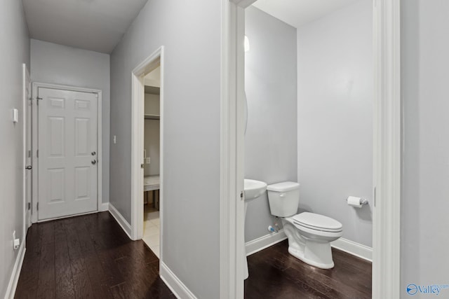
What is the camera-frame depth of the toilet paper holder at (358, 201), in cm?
233.9
